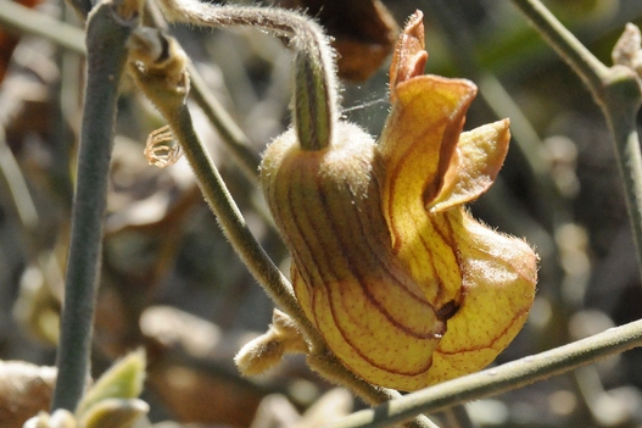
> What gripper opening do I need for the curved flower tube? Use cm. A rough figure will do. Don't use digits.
two centimetres
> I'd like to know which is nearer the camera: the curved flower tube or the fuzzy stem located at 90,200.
the fuzzy stem
